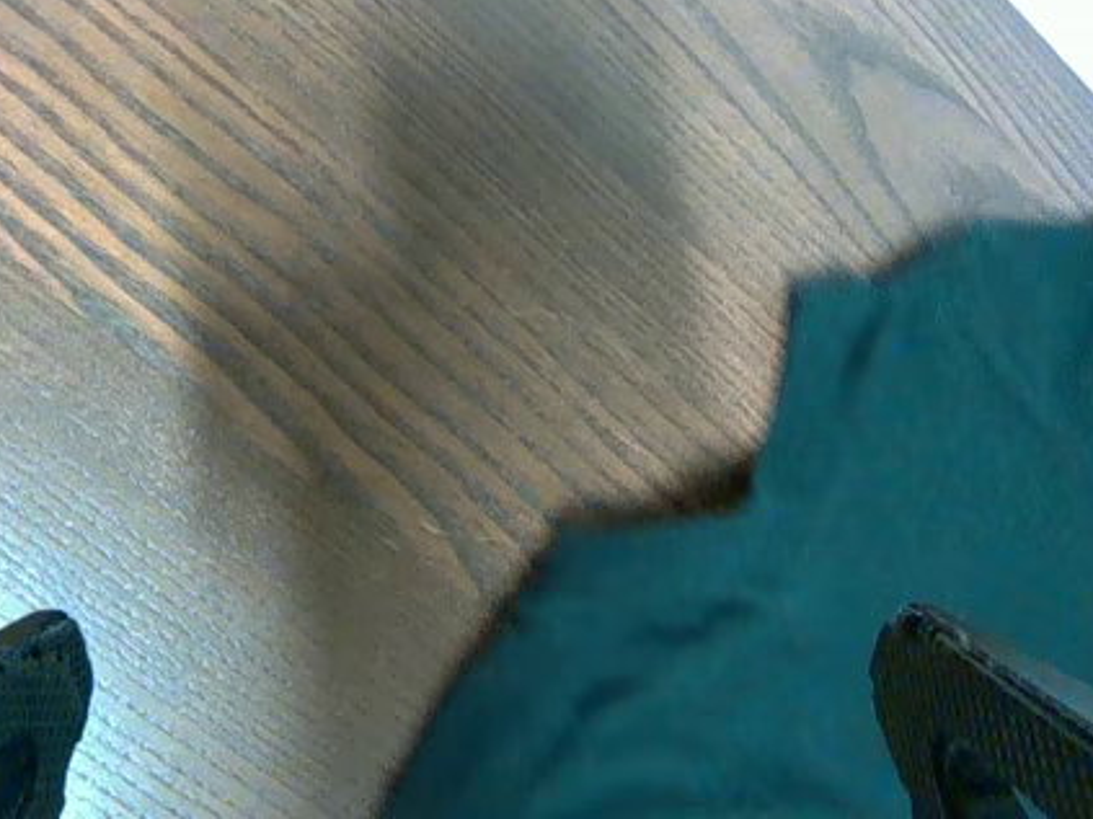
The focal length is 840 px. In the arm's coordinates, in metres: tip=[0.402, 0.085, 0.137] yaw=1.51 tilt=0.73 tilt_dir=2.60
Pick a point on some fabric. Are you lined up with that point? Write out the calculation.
Fabric: pixel (1009, 404)
Where the gripper would land if lowered vertically: (277, 563)
Error right in the picture ≈ 0.288 m
Error up in the picture ≈ 0.059 m
Picture right, in the arm's axes = (cos(yaw), sin(yaw)) = (cos(1.51), sin(1.51)) = (0.061, 0.998)
Picture up, in the arm's axes = (-sin(yaw), cos(yaw)) = (-0.998, 0.061)
Move = error right × picture right + error up × picture up = 0.288 × (0.061, 0.998) + 0.059 × (-0.998, 0.061) = (-0.041, 0.291) m
Goal = tip + move = (0.402, 0.085) + (-0.041, 0.291) = (0.361, 0.376) m
Distance to move = √((-0.041)² + 0.291²) = 0.294 m
Lined up (within 0.02 m)? 0.294 ≥ 0.02, so no
